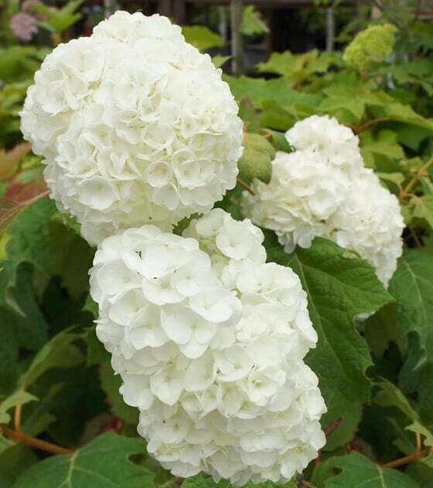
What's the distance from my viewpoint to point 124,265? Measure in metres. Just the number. 0.70
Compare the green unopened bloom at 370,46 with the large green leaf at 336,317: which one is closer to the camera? large green leaf
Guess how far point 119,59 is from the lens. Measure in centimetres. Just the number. 76
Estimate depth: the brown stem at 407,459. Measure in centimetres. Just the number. 90
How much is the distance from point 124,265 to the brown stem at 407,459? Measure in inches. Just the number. 14
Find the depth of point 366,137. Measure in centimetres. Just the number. 114
